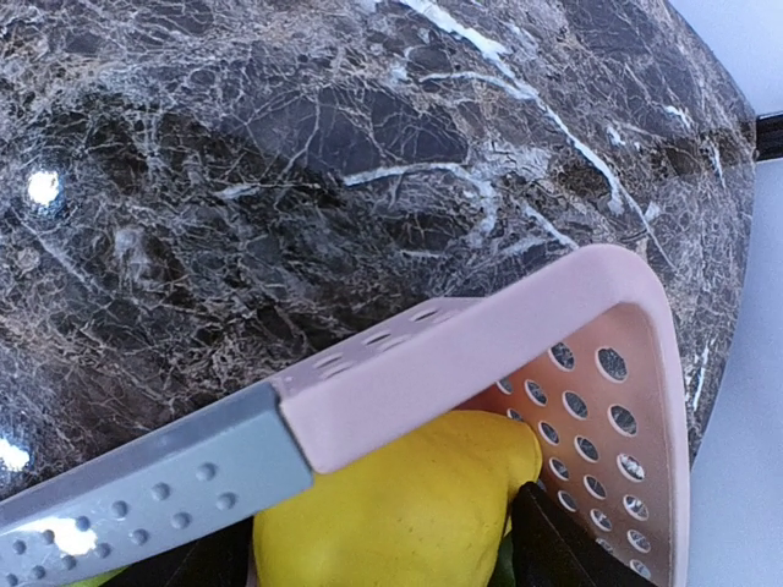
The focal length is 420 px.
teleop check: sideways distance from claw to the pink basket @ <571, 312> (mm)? 27 millimeters to the right or so.
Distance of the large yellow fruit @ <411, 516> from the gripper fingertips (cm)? roughly 2.5 centimeters
